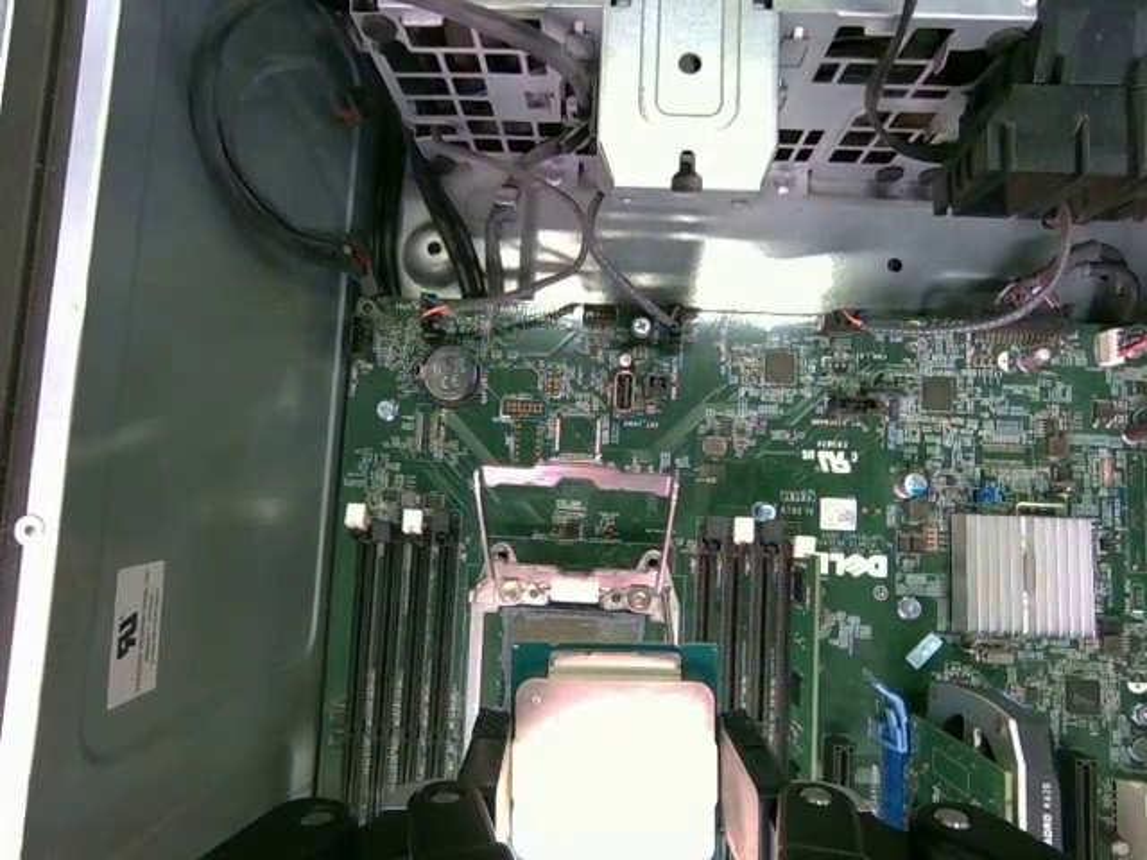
Query: wondering how long the white sticker near [133, 672] is
Give it in centimetres. Answer in JSON.
Result: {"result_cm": 3.0}
Query: Which of the white sticker near [133, 672] and the motherboard is the camera farther from? Answer in JSON.
Result: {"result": "motherboard"}
Query: what's the real distance the motherboard near [898, 529] to the white sticker near [133, 672]
Give it in centimetres. Answer in JSON.
Result: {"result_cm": 23.9}
